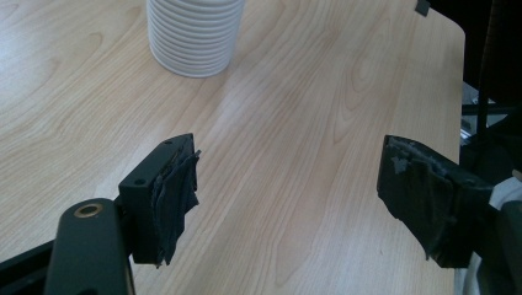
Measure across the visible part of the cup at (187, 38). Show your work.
True size ≈ 6.8 cm
Endpoints: (149, 38), (235, 38)
Apparent size = 235 - 149 = 86 px
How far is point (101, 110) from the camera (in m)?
0.19
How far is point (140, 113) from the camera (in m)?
0.20
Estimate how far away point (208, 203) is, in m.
0.18
